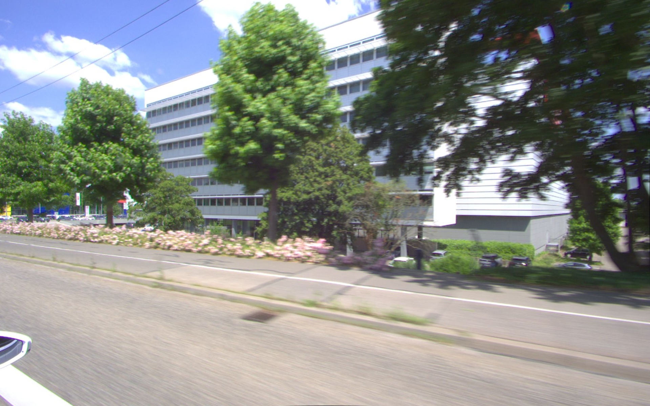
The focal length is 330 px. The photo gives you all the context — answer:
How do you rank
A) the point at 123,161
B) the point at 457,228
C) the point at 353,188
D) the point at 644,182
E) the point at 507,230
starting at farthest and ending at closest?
the point at 457,228, the point at 507,230, the point at 353,188, the point at 123,161, the point at 644,182

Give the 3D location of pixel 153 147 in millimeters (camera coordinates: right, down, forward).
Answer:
(-9283, -3195, 17946)

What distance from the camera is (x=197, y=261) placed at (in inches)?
371

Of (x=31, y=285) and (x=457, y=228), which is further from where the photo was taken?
(x=457, y=228)

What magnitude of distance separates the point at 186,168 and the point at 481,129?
5817 cm

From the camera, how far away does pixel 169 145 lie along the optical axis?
2515 inches

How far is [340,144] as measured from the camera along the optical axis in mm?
25702

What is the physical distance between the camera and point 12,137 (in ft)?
71.8

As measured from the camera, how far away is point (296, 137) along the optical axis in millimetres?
10616

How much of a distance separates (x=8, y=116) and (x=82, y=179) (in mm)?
13216

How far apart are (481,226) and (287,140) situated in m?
46.9

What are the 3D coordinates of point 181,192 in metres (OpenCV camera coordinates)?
(-17.48, -1.93, 40.38)

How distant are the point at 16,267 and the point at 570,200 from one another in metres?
21.7

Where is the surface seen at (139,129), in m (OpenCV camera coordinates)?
(-9.68, -4.00, 17.36)

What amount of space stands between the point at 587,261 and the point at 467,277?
35185 millimetres

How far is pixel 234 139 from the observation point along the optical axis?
9.85 metres

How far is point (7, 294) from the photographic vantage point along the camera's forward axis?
625cm

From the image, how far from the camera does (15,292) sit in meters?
6.42

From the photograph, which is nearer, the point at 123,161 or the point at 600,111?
the point at 600,111

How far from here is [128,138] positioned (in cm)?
1649

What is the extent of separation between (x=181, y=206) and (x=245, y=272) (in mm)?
34005

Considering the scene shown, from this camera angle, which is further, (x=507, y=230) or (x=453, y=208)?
(x=507, y=230)

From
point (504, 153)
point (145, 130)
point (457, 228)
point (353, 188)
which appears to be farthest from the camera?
point (457, 228)
